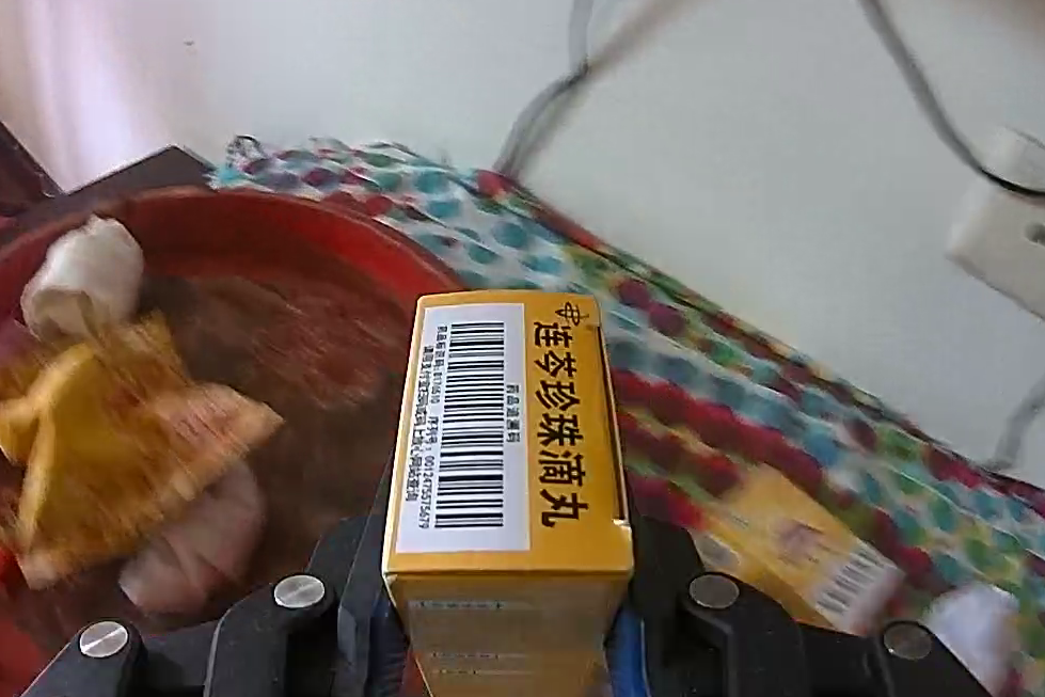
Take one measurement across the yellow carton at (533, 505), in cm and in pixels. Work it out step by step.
Physical size ≈ 3.0 cm
Edge pixels: (391, 505), (624, 505)
Size in the image = 624 − 391 = 233 px
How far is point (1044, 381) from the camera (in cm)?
30.2
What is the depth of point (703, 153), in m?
0.386
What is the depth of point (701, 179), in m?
0.396
